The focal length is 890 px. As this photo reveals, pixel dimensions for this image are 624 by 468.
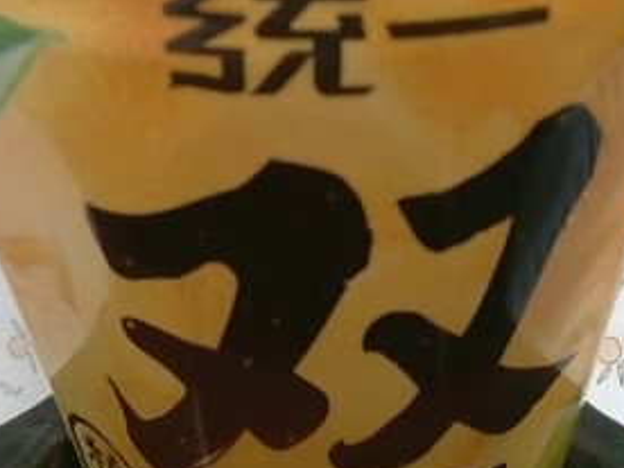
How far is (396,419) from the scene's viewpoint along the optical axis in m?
0.068

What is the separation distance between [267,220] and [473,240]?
0.047ft

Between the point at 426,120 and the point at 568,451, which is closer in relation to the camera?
the point at 426,120

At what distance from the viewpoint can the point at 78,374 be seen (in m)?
0.072

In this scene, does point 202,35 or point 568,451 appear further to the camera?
point 568,451

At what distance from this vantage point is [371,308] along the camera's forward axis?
0.062m

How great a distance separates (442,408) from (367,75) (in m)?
0.029

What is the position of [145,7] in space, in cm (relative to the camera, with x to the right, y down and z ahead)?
(-0.9, -1.3, 5.0)

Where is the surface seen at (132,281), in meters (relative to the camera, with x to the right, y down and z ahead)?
(-0.012, 0.003, 0.061)

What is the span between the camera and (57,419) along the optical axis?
0.100 metres

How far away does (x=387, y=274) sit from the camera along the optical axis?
0.198ft

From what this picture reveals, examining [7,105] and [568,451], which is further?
[568,451]

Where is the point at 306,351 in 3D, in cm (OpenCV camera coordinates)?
(0.0, 0.8, 6.3)

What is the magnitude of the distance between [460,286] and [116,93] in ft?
0.088

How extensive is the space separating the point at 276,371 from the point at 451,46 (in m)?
0.027

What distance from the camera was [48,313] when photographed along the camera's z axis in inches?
2.74

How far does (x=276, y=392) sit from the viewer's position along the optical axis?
0.065 m

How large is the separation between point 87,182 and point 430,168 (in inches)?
0.86

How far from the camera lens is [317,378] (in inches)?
2.56

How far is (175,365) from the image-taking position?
0.214ft
